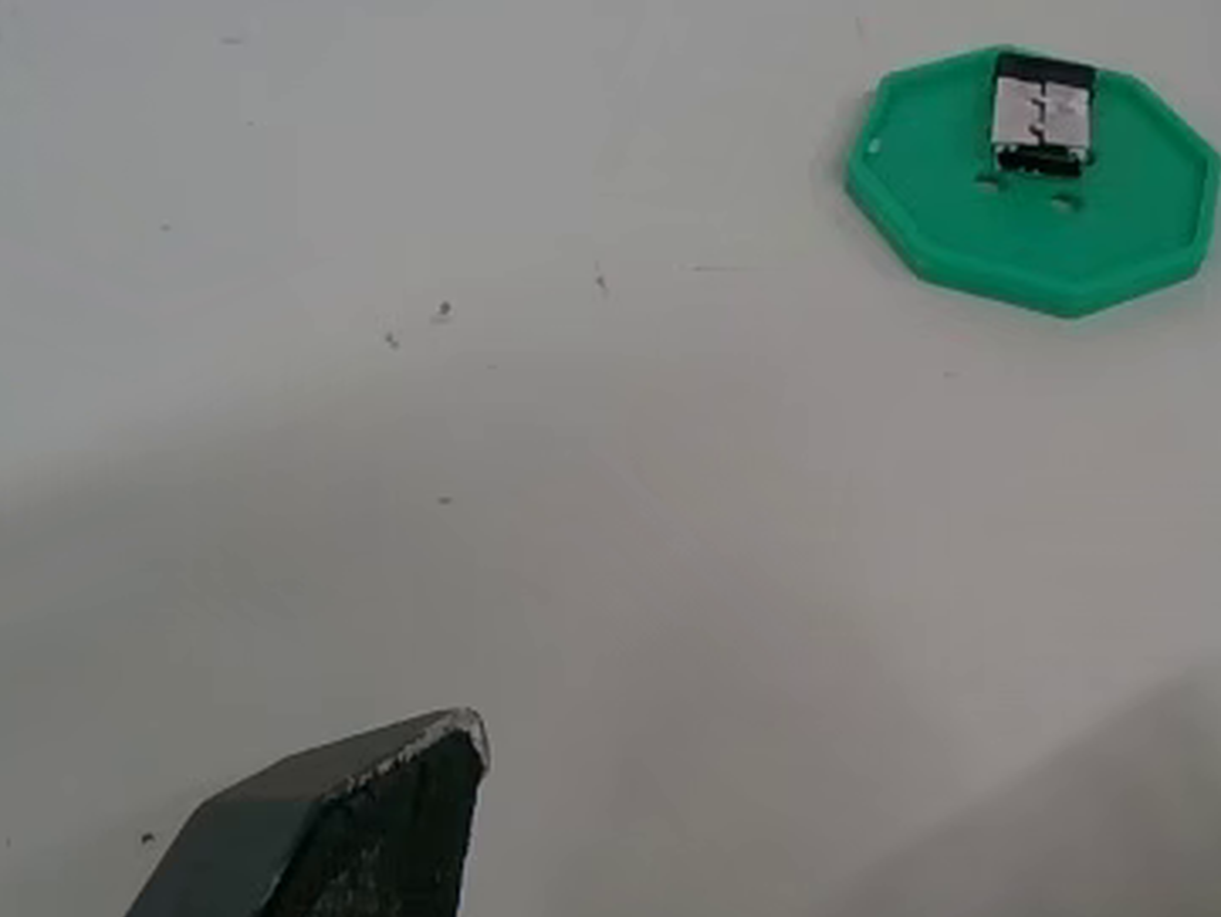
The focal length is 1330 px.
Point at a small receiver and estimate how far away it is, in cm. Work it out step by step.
Location: (1040, 123)
Edge pixels: (995, 113), (1090, 119)
Apparent size = √((1090 - 995)² + (119 - 113)²) = 95 px
True size ≈ 1.3 cm
Distance from the camera = focal length · true size / apparent size = 1330 · 1.3 / 95 = 18.2 cm
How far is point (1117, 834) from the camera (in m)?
0.131
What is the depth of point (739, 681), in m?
0.138
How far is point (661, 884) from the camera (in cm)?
12.5
